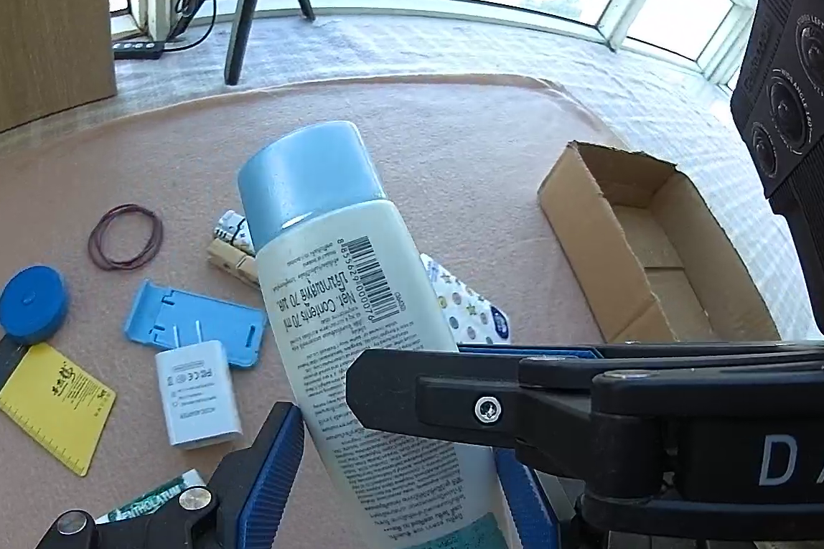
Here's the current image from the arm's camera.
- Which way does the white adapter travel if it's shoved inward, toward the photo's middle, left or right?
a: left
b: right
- b: right
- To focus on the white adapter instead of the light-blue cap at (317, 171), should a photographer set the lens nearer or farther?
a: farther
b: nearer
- a: farther
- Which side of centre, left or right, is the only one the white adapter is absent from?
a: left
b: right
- b: right
